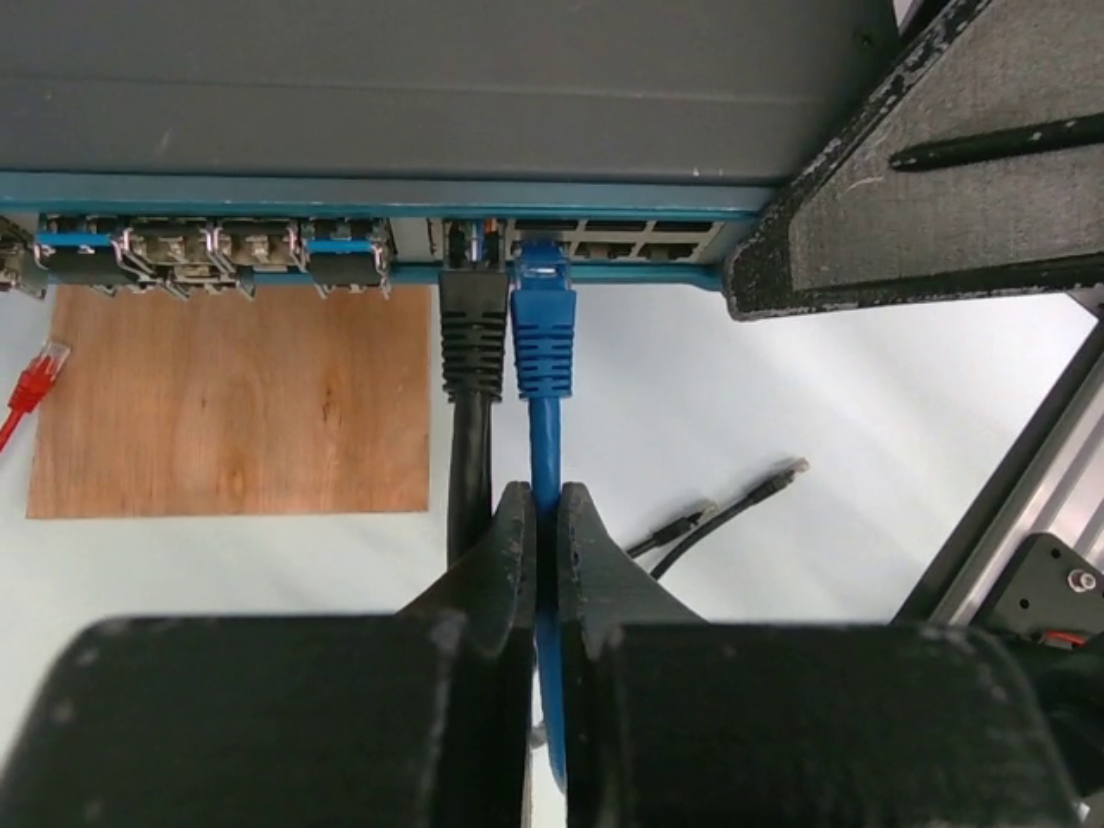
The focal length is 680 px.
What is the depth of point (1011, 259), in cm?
10.4
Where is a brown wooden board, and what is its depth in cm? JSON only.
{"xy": [282, 404], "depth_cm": 39.7}
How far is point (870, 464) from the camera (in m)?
0.435
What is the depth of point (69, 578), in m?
0.377
